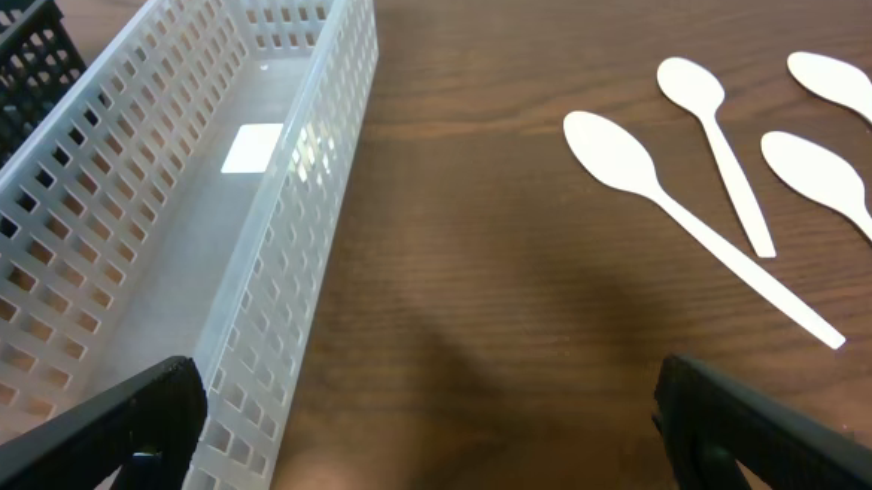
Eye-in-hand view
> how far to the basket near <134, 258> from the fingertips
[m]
0.240
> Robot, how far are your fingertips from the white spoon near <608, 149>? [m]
0.239
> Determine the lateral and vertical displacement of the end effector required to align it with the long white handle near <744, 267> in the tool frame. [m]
right: 0.157, down: 0.047
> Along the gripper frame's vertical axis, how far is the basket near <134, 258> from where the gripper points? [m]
down: 0.062
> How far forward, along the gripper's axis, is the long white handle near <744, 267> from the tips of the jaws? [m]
0.133
